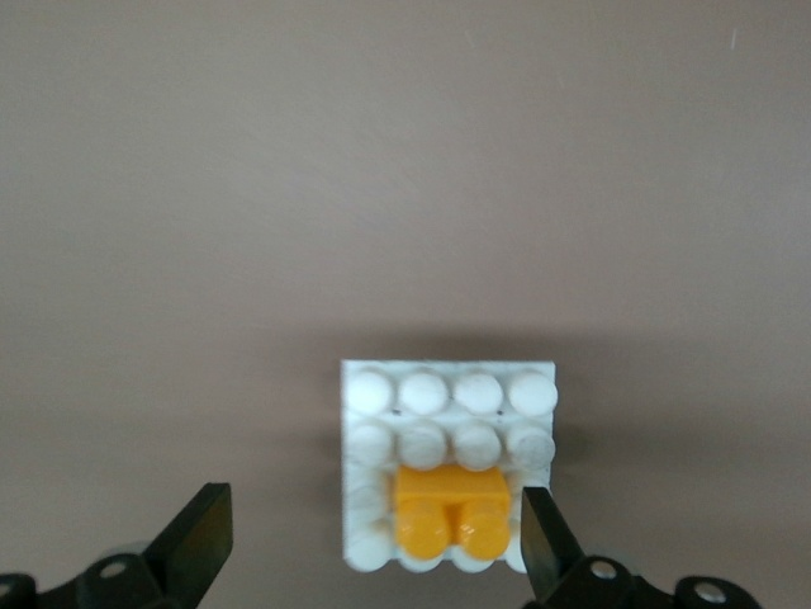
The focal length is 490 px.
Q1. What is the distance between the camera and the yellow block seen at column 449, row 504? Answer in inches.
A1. Somewhere near 10.3 in.

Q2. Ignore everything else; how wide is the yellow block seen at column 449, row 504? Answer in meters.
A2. Around 0.058 m across.

